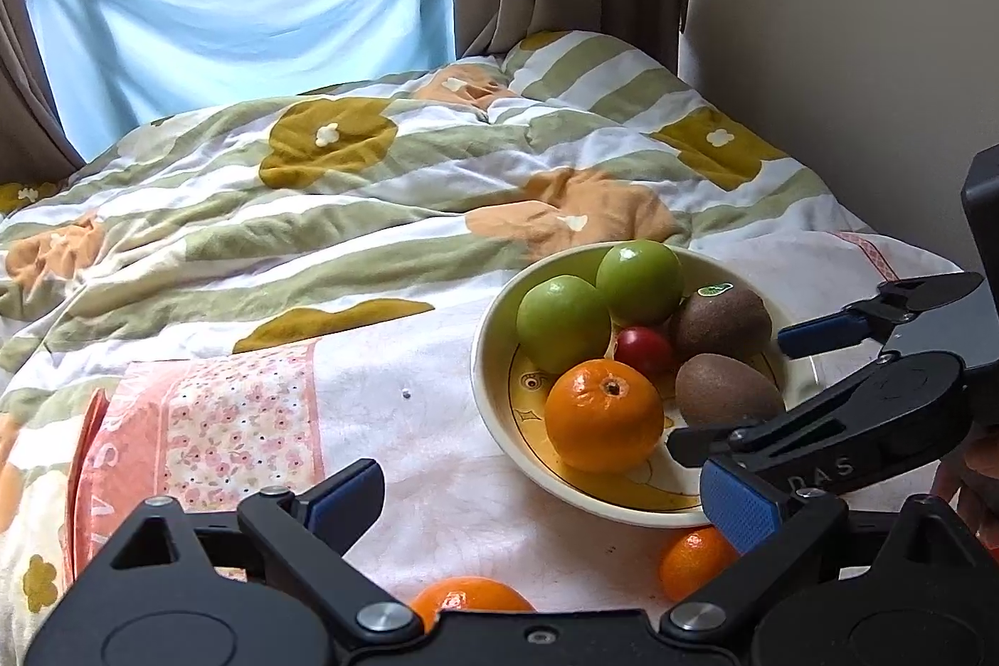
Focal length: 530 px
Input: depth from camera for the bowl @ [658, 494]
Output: 26 cm
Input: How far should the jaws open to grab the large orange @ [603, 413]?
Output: 6 cm
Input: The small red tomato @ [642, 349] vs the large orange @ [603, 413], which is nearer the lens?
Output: the large orange
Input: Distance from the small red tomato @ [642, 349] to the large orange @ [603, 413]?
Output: 7 cm
